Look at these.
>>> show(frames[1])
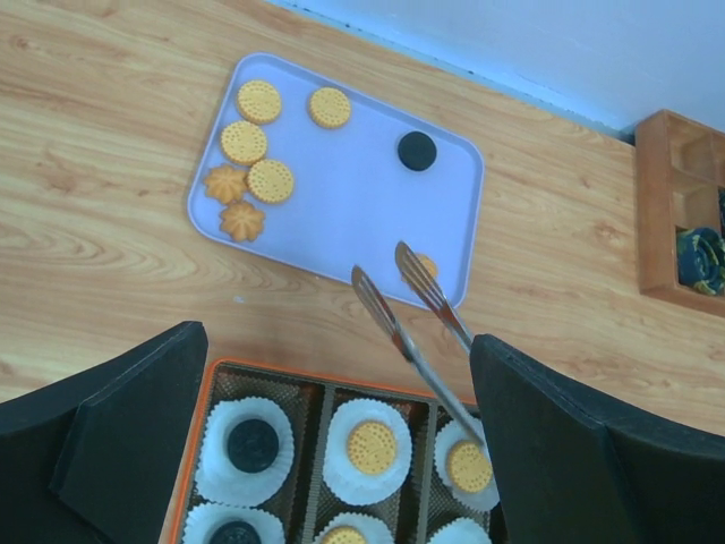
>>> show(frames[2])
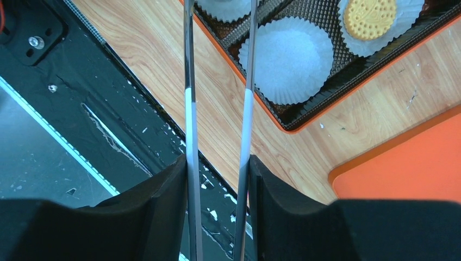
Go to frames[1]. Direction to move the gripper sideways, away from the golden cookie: right.
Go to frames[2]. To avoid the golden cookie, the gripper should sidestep left.
